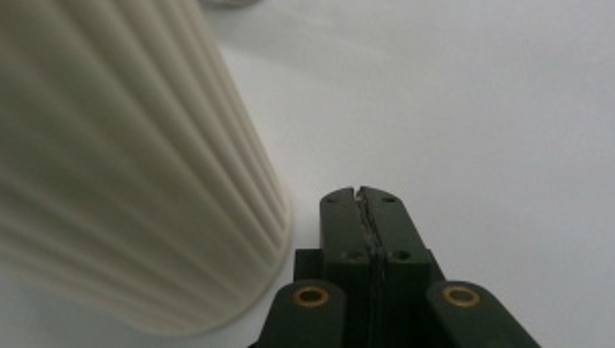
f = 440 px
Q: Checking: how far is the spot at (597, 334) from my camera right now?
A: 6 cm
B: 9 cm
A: B: 9 cm
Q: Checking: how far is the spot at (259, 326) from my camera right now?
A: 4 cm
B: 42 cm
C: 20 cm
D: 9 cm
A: D: 9 cm
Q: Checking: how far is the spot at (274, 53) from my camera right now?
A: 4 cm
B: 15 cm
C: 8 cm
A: B: 15 cm
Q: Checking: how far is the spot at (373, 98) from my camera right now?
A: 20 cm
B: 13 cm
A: B: 13 cm
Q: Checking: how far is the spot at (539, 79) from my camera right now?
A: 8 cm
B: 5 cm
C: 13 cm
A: C: 13 cm
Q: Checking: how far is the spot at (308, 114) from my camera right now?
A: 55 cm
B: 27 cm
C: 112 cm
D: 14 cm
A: D: 14 cm
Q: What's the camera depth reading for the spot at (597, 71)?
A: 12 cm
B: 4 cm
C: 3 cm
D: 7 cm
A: A: 12 cm
